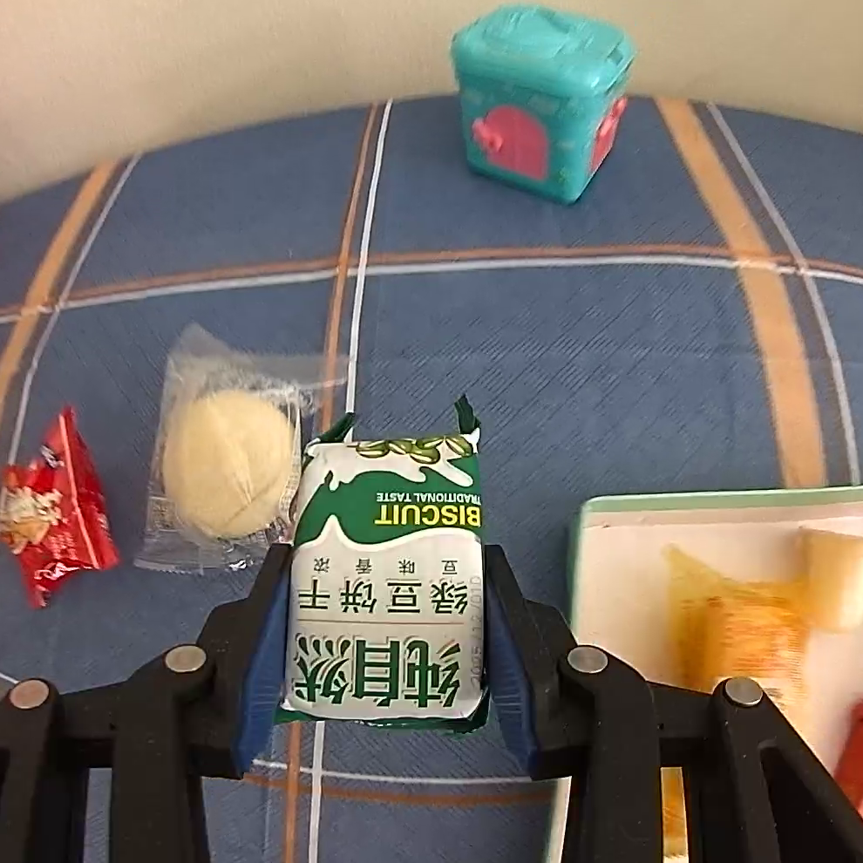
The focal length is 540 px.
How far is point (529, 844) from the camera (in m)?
0.145
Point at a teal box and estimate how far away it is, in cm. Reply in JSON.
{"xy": [541, 76], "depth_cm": 19.6}
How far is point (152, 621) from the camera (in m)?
0.205
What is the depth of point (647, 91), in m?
0.311
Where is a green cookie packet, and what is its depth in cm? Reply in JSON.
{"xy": [386, 619], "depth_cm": 9.8}
